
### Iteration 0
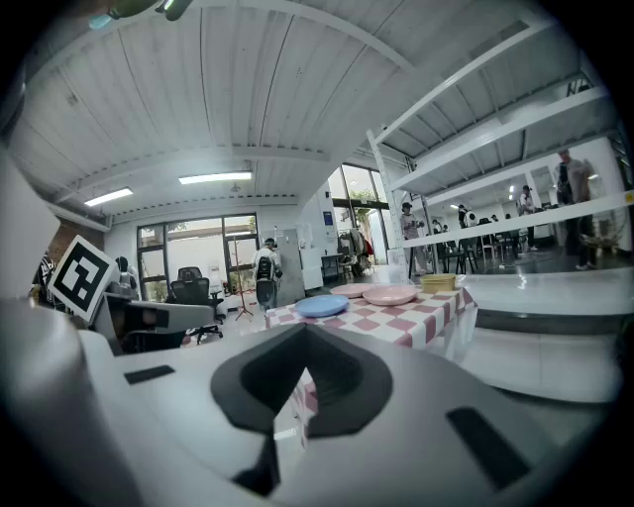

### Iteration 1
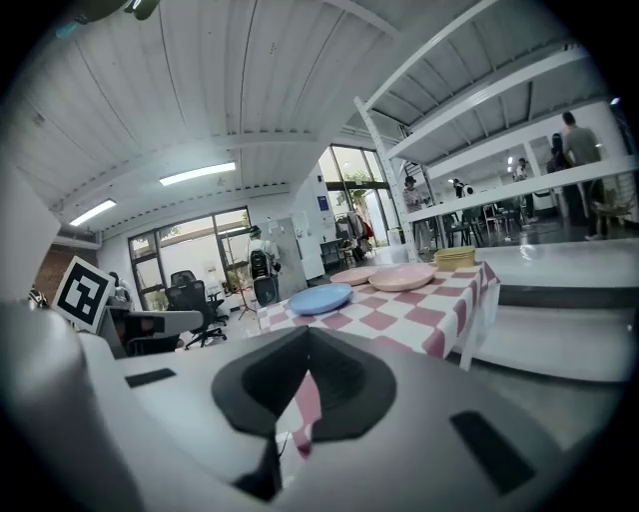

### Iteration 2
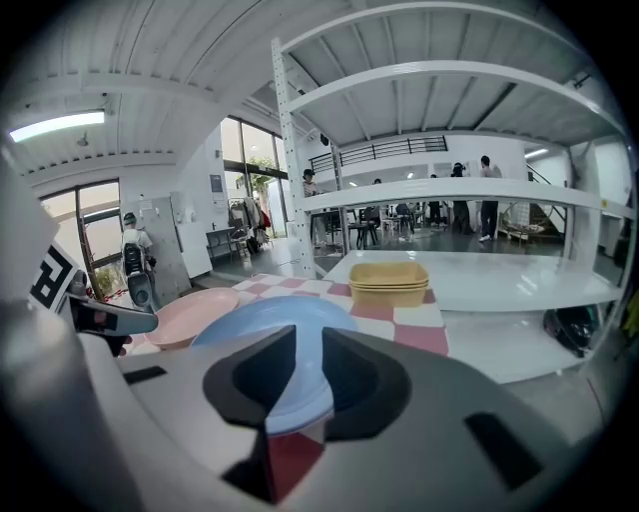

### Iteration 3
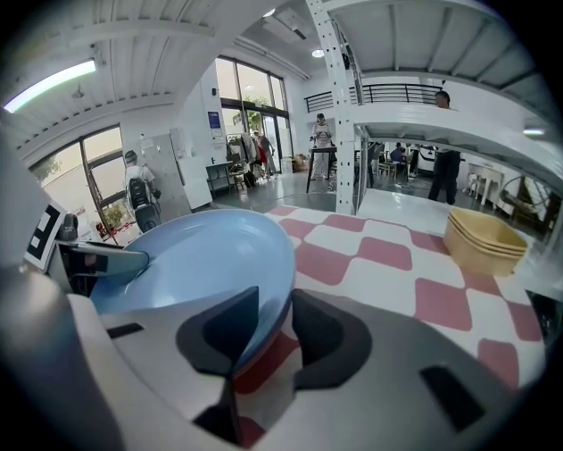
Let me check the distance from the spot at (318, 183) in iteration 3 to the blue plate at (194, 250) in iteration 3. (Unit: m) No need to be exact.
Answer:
3.0
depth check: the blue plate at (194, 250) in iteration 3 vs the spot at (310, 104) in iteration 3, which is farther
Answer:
spot at (310, 104) in iteration 3
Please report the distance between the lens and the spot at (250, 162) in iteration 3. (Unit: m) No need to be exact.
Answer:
3.6
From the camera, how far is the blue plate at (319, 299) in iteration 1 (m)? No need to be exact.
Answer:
0.6
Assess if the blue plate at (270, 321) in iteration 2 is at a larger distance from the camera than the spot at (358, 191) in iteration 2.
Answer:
Nope.
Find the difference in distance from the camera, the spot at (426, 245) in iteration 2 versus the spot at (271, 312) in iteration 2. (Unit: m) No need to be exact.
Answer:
2.0
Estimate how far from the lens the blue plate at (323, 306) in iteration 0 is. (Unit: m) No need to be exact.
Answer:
0.7
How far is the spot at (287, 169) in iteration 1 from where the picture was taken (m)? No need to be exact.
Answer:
3.1
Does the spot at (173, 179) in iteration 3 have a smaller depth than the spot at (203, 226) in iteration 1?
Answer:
Yep.
